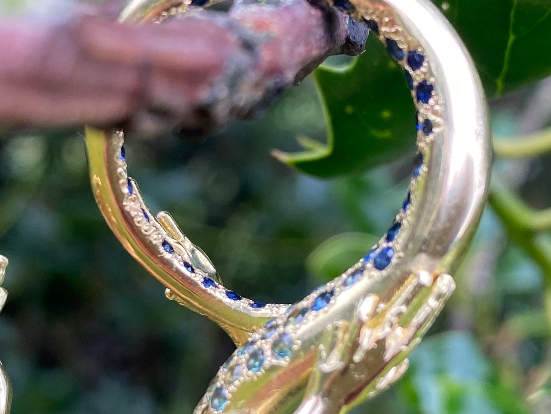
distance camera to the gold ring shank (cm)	5
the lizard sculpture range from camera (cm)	6
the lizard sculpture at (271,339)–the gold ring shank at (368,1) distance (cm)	2
